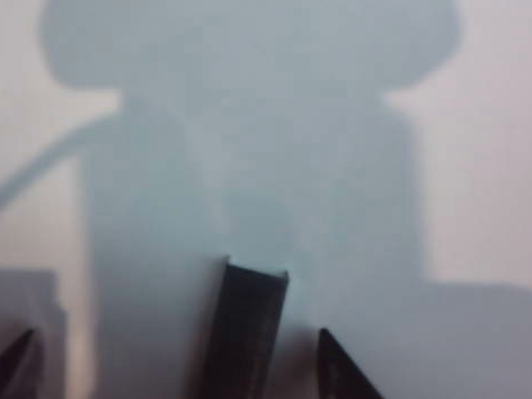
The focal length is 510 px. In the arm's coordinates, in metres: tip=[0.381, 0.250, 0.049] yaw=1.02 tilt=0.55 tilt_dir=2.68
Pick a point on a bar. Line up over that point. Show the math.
Bar: pixel (241, 337)
Spot straight below the gripper: (188, 318)
Offset right in the picture: about 0.011 m
Offset up in the picture: about -0.001 m
Picture right, in the arm's axes = (cos(yaw), sin(yaw)) = (cos(1.02), sin(1.02)) = (0.523, 0.852)
Picture up, in the arm's axes = (-sin(yaw), cos(yaw)) = (-0.852, 0.523)
Move = offset right * picture right + offset up * picture up = 0.011 * (0.523, 0.852) + (-0.001) * (-0.852, 0.523) = (0.007, 0.009) m
Target = tip + move = (0.381, 0.250) + (0.007, 0.009) = (0.388, 0.259) m
Length of the move = sqrt(0.007^2 + 0.009^2) = 0.011 m
Lined up before moving (within 0.02 m)? 0.011 < 0.02, so yes
